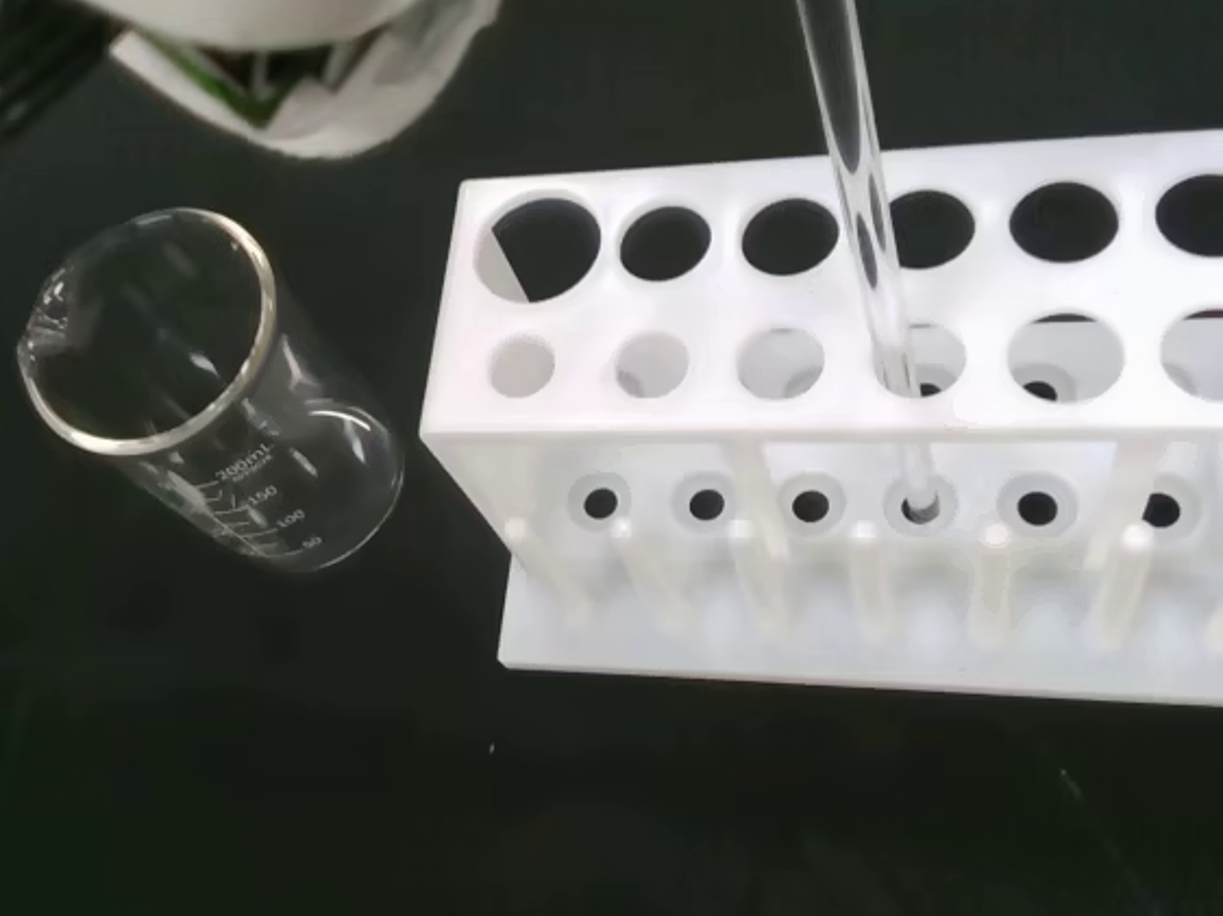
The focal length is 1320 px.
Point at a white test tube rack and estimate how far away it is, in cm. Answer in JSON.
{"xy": [1041, 573], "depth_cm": 33.6}
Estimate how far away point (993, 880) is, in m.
0.317
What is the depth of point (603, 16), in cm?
45.8
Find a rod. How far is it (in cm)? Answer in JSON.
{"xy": [878, 296], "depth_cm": 26.2}
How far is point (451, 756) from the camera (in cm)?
36.5
